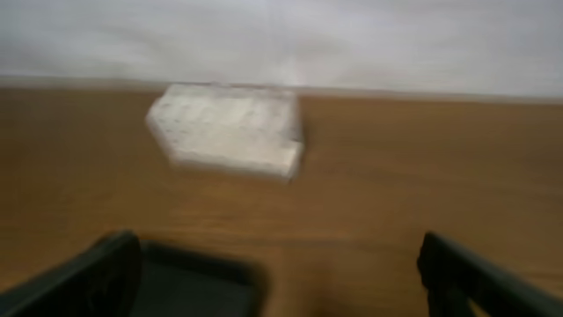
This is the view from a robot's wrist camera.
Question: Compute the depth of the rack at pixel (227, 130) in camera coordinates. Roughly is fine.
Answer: Maybe 0.35 m.

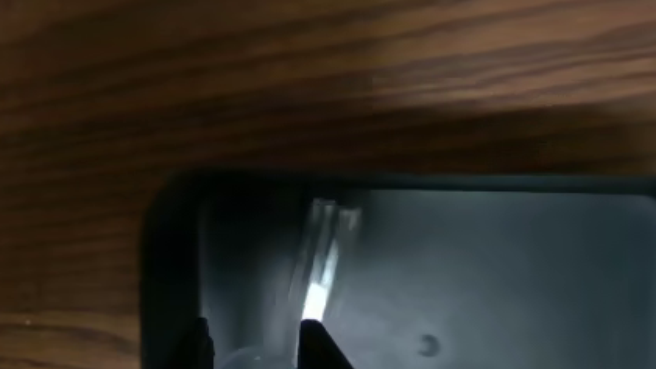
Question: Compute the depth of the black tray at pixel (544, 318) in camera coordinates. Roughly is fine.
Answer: Maybe 0.20 m.

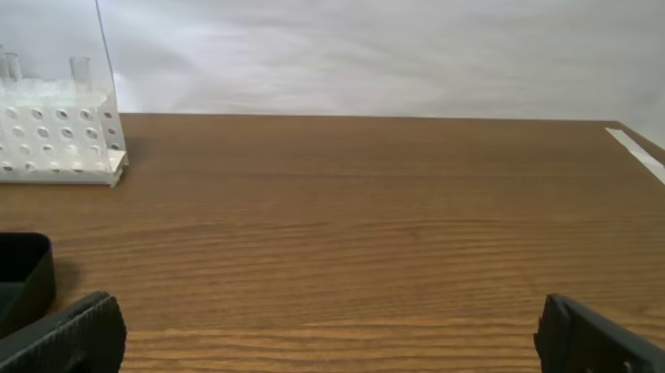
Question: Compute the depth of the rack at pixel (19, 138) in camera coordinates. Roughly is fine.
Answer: Maybe 0.41 m.

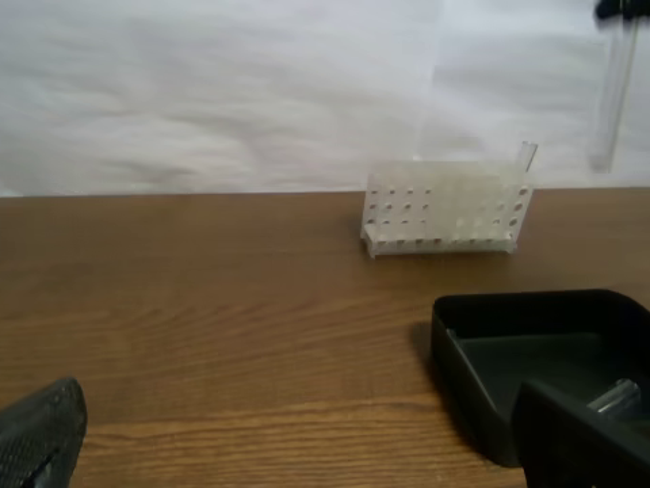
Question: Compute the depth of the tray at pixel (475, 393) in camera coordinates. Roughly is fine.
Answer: Maybe 0.30 m.

